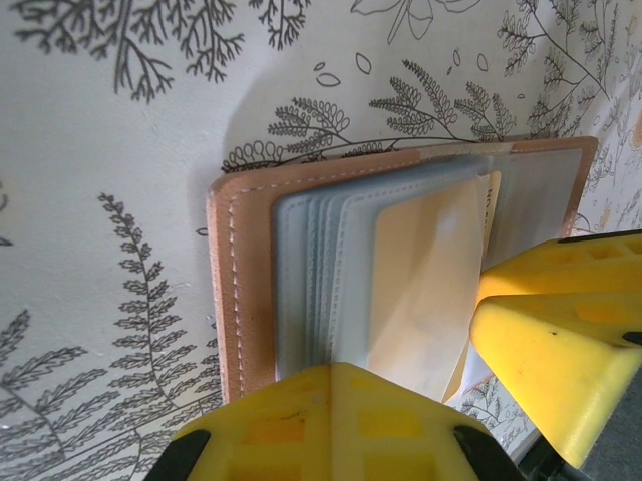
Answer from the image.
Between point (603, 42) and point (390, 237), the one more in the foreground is point (390, 237).
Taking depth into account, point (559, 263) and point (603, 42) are 4.1 in apart.
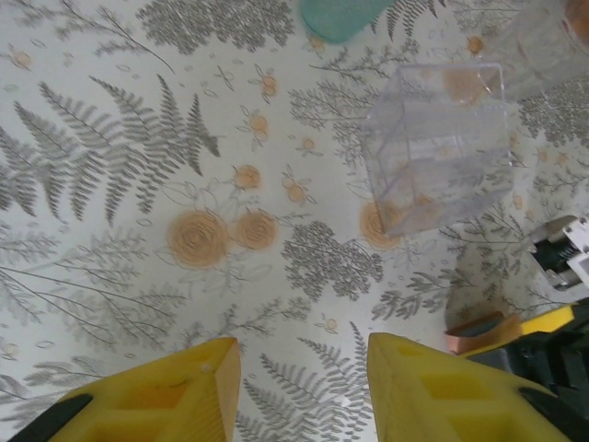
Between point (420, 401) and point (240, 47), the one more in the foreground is point (420, 401).
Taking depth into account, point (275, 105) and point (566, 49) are 9.7 in apart.
